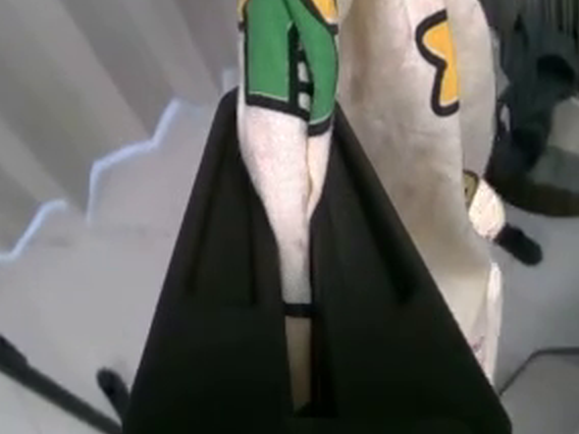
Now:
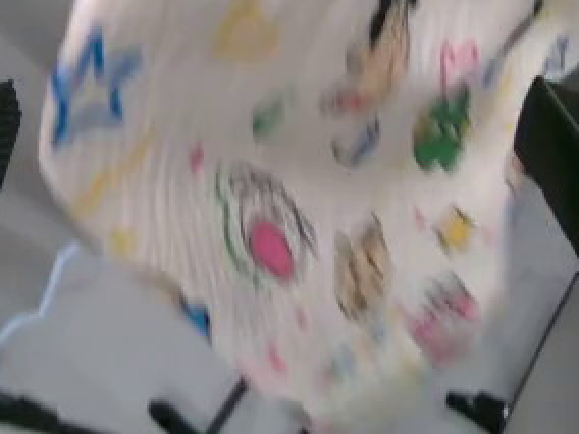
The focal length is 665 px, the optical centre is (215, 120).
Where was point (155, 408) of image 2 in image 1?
[104, 375]
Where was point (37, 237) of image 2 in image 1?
[30, 186]
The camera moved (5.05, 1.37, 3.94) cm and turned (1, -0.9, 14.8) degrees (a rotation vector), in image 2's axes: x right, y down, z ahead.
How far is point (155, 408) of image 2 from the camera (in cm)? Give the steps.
Same point in image 1: (104, 375)
Lens distortion: small
Without the rotation = (104, 375) rotated by (-1, 0.9, -14.8) degrees = (184, 407)
Disparity in x = 184 - 155 = 29 px
Pixels from centre = 184 - 215 = -31 px
Depth = (focal length · move right - pixels from centre · move ahead) / disparity = (665 · 5.05 - (-31) · 3.94) / 29 = (3358.25 - (-122.14)) / 29 = 3480.39 / 29 = 120.0 cm
